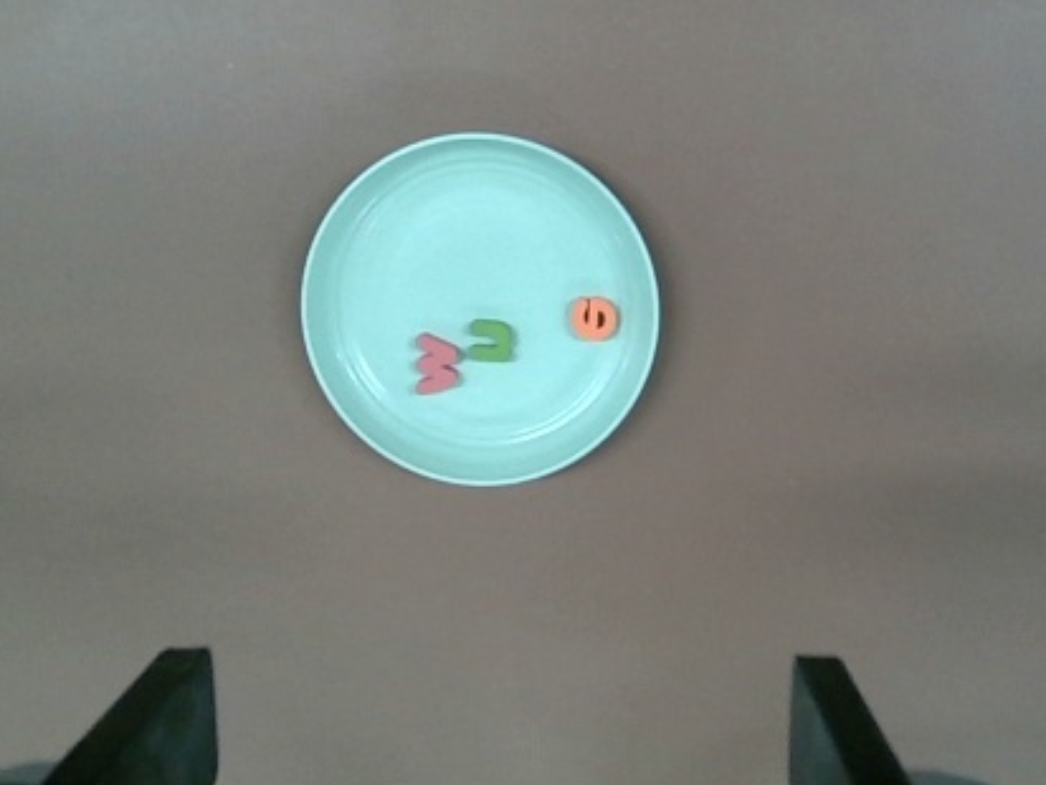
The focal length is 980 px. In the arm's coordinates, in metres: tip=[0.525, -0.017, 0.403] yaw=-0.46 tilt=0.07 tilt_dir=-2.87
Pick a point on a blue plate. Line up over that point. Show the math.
Blue plate: pixel (464, 229)
Spot straight below the gripper: (588, 309)
Gap right in the picture ~ -0.070 m
Gap up in the picture ~ 0.046 m
Picture right, in the arm's axes = (cos(yaw), sin(yaw)) = (cos(-0.46), sin(-0.46)) = (0.896, -0.444)
Picture up, in the arm's axes = (-sin(yaw), cos(yaw)) = (0.444, 0.896)
Move = gap right * picture right + gap up * picture up = -0.070 * (0.896, -0.444) + 0.046 * (0.444, 0.896) = (-0.042, 0.072) m
Goal = tip + move = (0.525, -0.017) + (-0.042, 0.072) = (0.483, 0.055) m
Distance to move = sqrt((-0.042)**2 + 0.072**2) = 0.083 m
Lined up already (within 0.02 m)? 0.083 >= 0.02, so no
